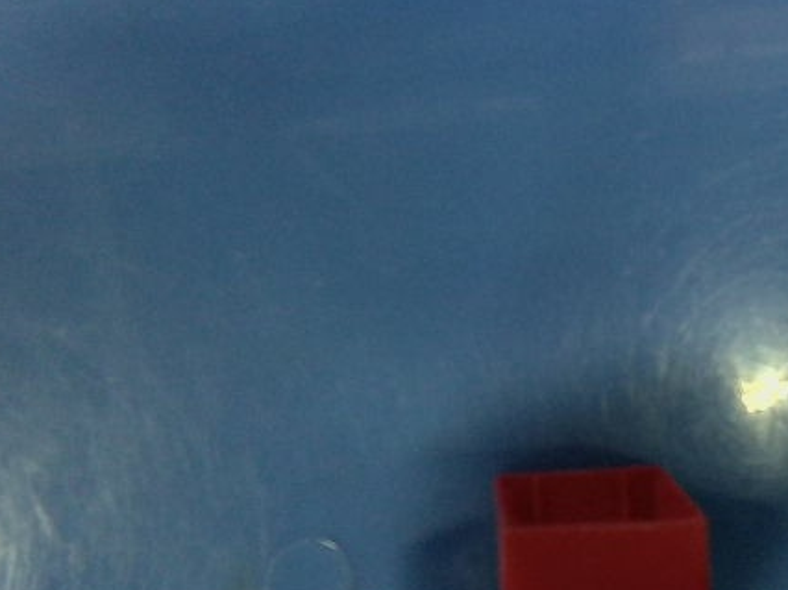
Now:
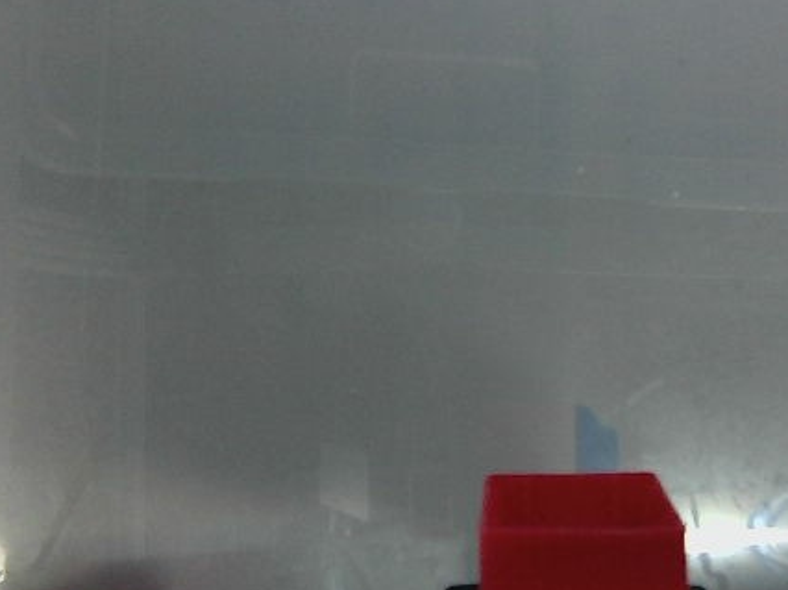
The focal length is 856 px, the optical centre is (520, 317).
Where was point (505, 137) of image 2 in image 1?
out of view
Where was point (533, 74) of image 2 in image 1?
out of view
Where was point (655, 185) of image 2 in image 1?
out of view
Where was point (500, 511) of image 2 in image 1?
moved
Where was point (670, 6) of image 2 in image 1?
out of view
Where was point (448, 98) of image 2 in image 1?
out of view
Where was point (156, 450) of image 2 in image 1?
out of view
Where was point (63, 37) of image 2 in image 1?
out of view
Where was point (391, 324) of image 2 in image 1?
out of view
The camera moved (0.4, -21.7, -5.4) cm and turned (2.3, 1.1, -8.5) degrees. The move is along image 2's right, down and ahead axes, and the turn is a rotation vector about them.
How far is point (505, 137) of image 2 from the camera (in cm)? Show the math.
Match in image 1: out of view, so can't triangulate
Estimated depth ≈ 19.6 cm
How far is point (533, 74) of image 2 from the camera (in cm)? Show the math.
Match in image 1: out of view, so can't triangulate
Estimated depth ≈ 19.6 cm
